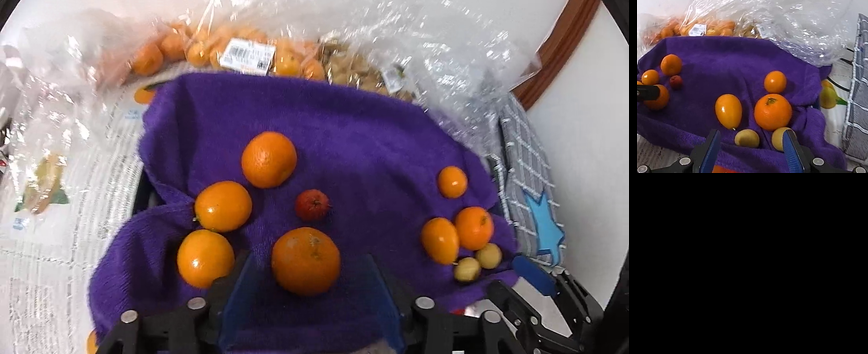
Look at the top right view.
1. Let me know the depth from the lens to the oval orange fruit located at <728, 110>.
16.7 centimetres.
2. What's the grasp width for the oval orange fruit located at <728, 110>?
I'd estimate 3.2 centimetres.
